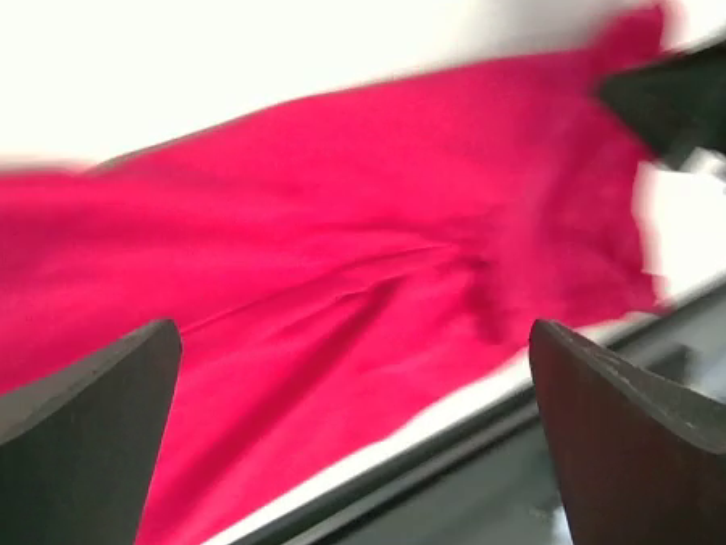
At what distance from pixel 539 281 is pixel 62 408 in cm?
37.6

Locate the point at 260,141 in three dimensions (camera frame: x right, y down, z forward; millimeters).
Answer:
(-47, -61, 291)

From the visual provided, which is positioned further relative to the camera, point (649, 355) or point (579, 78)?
point (649, 355)

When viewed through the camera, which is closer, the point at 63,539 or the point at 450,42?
the point at 63,539

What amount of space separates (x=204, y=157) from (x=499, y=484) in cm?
33.9

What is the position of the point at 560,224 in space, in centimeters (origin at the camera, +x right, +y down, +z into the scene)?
(13.2, -3.2, 42.4)

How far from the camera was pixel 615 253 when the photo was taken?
47.1cm

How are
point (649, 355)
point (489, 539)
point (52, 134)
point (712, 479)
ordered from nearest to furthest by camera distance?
point (712, 479) < point (52, 134) < point (489, 539) < point (649, 355)

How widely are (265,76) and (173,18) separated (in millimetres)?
48

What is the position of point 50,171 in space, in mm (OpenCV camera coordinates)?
(-124, -40, 248)

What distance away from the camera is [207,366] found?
303 millimetres

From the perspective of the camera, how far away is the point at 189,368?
0.298 metres

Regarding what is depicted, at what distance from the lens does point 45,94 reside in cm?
24.1

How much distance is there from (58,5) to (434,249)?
0.740ft

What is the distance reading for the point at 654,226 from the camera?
535mm

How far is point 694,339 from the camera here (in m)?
0.631

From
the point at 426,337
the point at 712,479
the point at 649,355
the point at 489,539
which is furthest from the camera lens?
the point at 649,355

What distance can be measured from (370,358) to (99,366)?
0.258 m

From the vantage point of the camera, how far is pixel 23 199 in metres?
0.240

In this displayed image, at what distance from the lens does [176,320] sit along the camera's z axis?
0.287 meters

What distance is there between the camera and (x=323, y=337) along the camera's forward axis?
341 millimetres

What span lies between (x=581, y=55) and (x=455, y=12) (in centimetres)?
11.0

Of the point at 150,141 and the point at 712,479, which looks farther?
the point at 150,141
